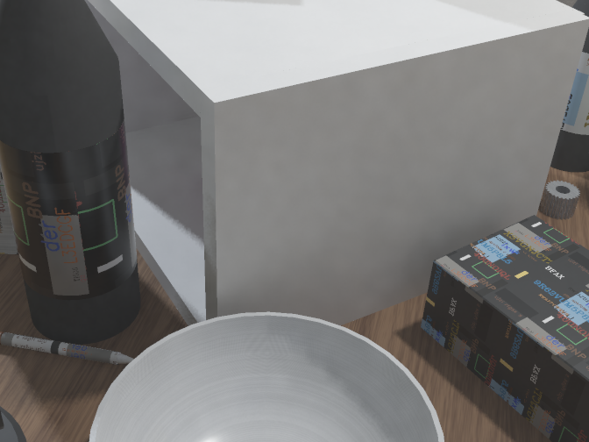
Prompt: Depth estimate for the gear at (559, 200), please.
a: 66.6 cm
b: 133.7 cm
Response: a

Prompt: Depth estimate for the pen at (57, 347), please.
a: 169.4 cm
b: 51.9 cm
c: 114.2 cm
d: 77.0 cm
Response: b

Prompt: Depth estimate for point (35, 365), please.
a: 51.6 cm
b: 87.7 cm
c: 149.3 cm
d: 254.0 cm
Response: a

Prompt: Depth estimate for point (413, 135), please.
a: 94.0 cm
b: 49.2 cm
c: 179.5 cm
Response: b

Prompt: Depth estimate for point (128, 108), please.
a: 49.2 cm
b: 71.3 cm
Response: b

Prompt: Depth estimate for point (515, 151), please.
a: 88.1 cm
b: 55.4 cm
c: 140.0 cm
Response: b

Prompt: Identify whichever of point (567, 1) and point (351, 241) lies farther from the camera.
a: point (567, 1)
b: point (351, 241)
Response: a

